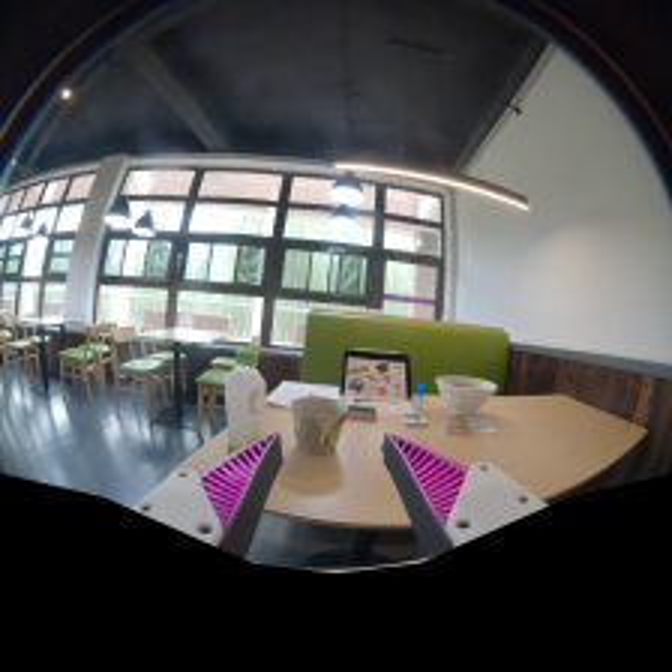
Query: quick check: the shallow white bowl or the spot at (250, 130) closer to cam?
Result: the shallow white bowl
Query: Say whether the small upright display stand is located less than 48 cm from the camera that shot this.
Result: no
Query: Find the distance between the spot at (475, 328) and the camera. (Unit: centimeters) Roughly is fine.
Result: 148 cm
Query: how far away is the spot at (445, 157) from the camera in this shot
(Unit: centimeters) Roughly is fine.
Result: 273 cm
